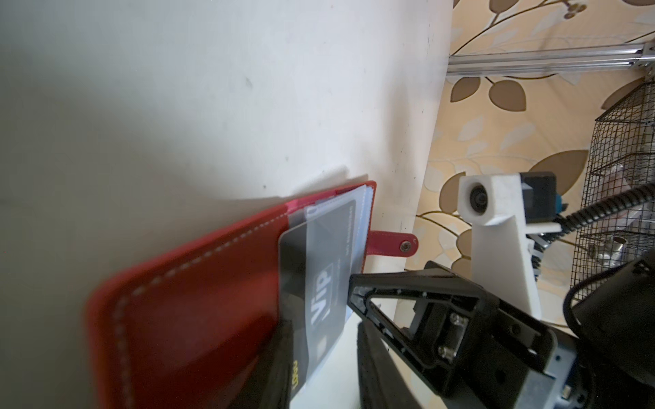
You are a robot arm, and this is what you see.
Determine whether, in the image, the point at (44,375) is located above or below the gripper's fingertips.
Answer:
Below
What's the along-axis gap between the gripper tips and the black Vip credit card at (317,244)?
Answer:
31 millimetres
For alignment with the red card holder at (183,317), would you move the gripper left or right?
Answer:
Left
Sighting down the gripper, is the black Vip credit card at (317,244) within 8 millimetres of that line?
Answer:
No
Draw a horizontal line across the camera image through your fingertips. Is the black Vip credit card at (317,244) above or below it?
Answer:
Above
